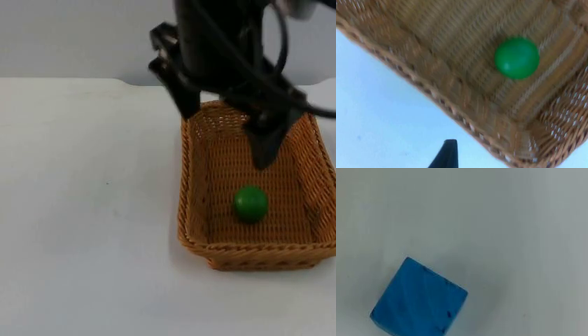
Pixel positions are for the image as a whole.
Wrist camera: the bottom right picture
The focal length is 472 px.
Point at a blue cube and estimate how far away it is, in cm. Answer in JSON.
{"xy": [419, 306], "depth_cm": 31.8}
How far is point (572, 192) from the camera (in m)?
0.386
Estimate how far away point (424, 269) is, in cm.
32.5
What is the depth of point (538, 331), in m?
0.357
